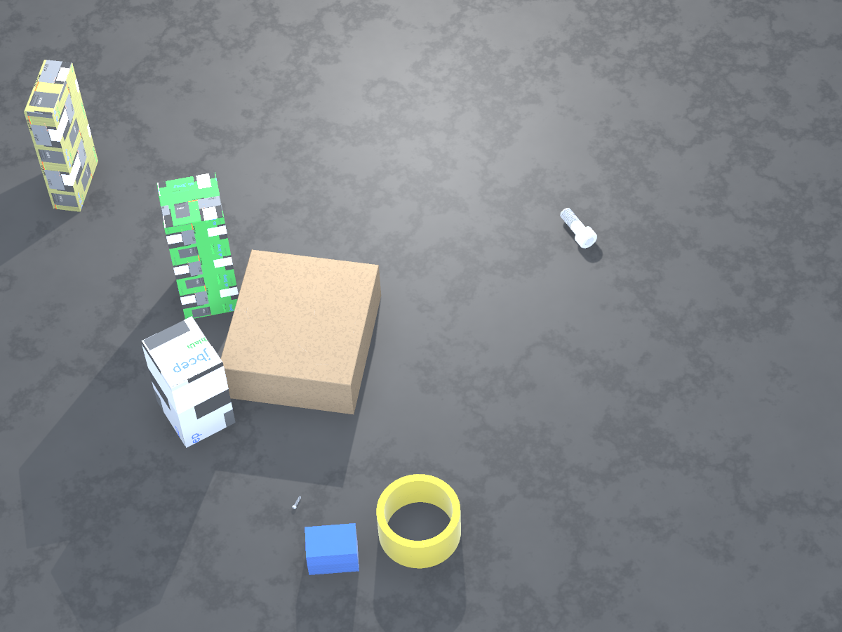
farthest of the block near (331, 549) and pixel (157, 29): pixel (157, 29)
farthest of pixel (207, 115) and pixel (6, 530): pixel (207, 115)
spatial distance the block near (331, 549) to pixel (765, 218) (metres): 0.72
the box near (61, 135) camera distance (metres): 2.29
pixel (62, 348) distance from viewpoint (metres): 2.28
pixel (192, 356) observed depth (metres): 2.11
